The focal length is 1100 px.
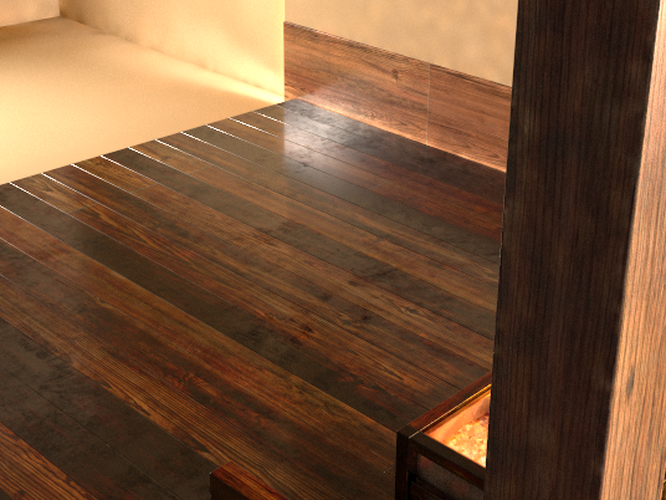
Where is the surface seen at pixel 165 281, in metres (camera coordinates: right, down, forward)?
(-0.47, 0.09, 3.16)

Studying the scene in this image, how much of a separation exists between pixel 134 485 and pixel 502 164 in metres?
1.99

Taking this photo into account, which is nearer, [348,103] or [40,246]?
[40,246]

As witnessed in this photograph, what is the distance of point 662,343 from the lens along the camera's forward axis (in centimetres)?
83

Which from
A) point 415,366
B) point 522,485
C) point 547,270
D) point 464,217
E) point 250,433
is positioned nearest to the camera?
point 547,270

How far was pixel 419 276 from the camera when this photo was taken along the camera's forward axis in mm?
3188

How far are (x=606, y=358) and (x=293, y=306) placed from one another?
89.2 inches

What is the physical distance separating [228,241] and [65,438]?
3.31ft

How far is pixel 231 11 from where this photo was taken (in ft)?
15.8

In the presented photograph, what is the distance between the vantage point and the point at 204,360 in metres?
2.80

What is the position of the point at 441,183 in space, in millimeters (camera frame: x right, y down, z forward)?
(377, -230, 3798)

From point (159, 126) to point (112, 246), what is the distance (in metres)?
1.17

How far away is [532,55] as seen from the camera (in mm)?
751

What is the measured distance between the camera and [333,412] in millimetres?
2596

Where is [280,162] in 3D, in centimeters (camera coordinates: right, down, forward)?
(-19, -31, 396)

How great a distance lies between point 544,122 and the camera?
762 mm

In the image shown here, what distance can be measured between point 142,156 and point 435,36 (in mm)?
1140

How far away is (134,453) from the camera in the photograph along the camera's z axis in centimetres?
247

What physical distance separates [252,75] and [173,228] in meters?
1.56

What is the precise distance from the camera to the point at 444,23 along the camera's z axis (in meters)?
3.90

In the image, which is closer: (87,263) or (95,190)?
(87,263)

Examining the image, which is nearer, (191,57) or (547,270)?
(547,270)

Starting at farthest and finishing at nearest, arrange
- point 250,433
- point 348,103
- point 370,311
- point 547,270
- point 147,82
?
point 147,82 > point 348,103 > point 370,311 > point 250,433 > point 547,270
